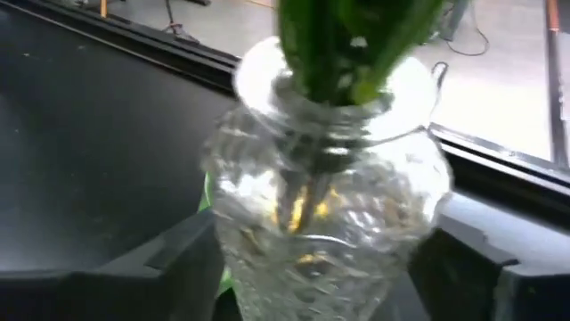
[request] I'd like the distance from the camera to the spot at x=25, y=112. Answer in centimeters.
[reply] approximately 24.8 cm
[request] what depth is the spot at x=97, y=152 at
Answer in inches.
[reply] approximately 8.6 in
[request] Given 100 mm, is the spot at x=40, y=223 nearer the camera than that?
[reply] no
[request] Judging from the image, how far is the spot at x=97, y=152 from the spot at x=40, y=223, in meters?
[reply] approximately 0.062 m
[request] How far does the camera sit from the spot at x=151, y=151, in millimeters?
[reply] approximately 220 mm
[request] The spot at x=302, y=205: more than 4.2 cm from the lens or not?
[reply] yes
